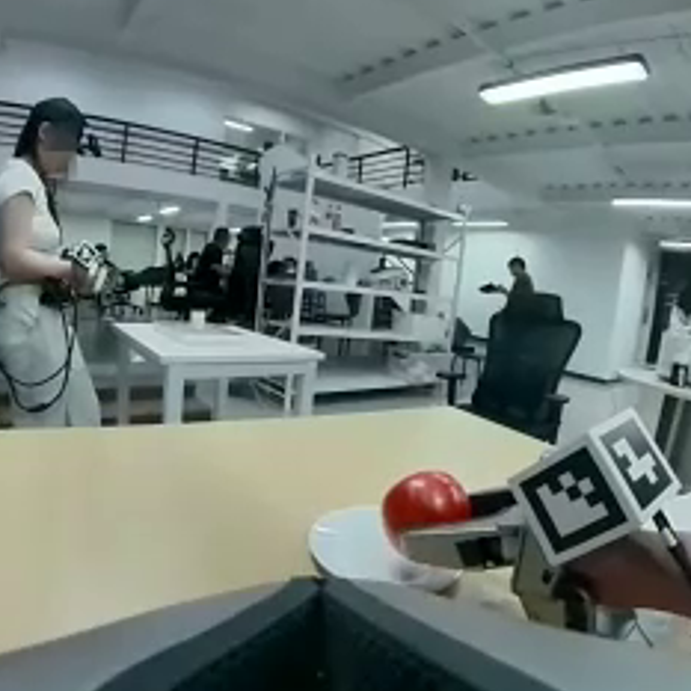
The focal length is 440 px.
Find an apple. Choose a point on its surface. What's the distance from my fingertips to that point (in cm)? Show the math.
Where the fingertips would meet: pixel (342, 569), depth ≈ 11.0 cm
Apple: pixel (428, 499), depth ≈ 35.9 cm
Ahead = object depth - fingertip depth = 35.9 - 11.0 = 24.9 cm
Right of the fingertips ≈ 9.0 cm
Down from the fingertips ≈ 6.1 cm
Total distance = sqrt(ahead^2 + right^2 + down^2) = sqrt(24.9^2 + 9.0^2 + 6.1^2) = 27.2 cm
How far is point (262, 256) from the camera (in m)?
3.655
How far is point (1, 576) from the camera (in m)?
0.304
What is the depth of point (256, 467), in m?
0.596
